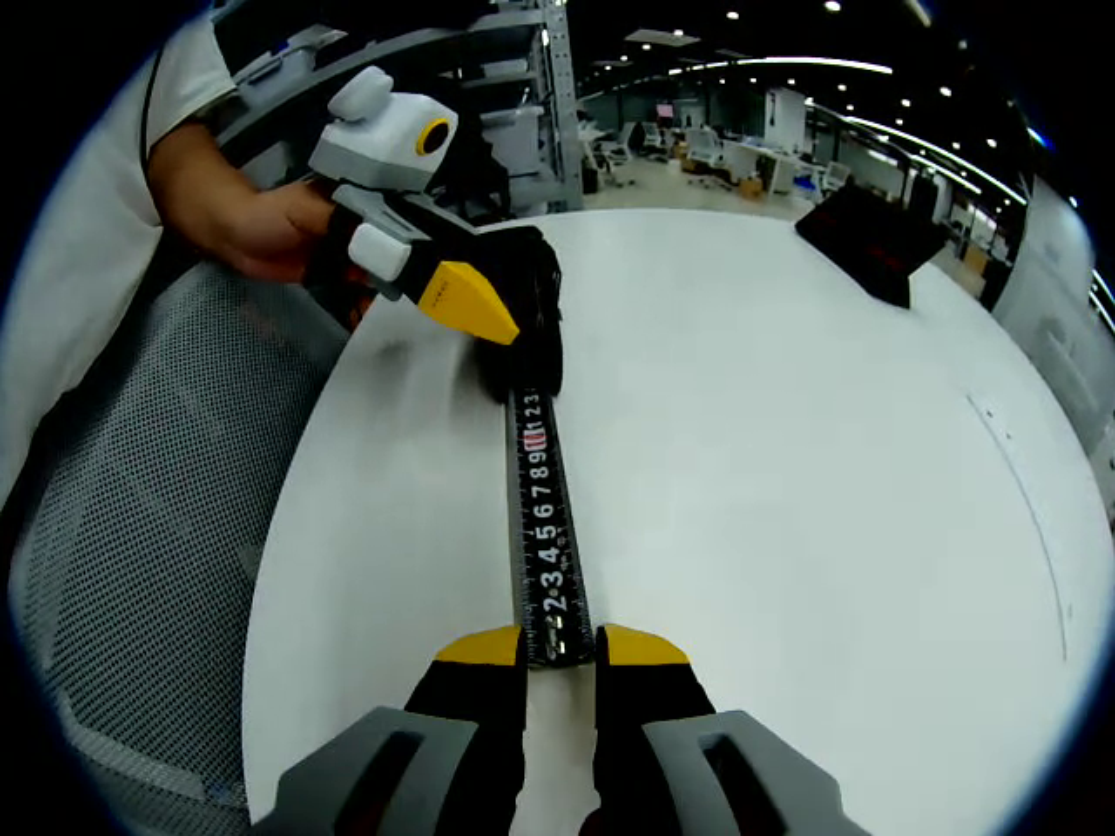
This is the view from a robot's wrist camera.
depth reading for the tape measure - 0.113 m
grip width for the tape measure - 0.022 m
